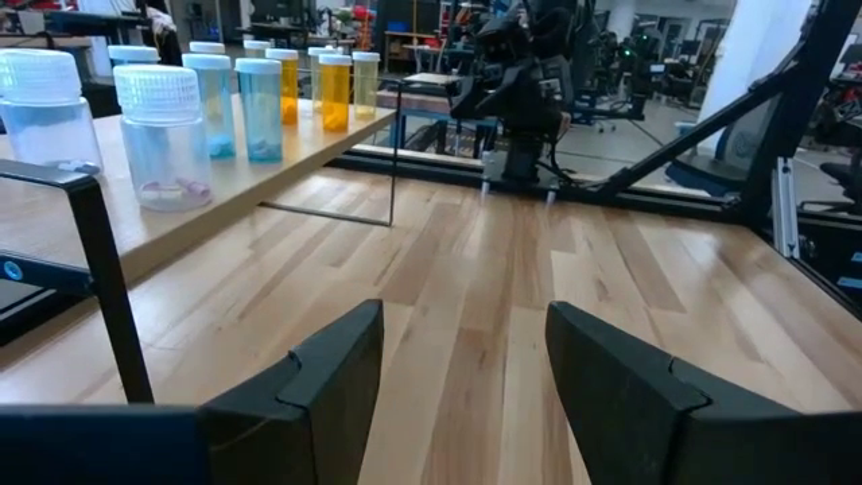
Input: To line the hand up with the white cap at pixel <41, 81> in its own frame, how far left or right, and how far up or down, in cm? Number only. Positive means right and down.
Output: (-19.3, -5.9)
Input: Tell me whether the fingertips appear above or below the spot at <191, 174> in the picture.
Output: Below.
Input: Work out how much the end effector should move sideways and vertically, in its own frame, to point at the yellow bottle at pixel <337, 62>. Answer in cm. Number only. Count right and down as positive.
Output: (-9.0, -7.5)
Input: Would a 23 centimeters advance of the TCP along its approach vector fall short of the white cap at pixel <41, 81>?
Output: No.
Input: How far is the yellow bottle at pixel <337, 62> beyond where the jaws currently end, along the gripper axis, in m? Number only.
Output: 0.288
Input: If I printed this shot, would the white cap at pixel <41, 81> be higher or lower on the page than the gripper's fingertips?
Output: Higher.
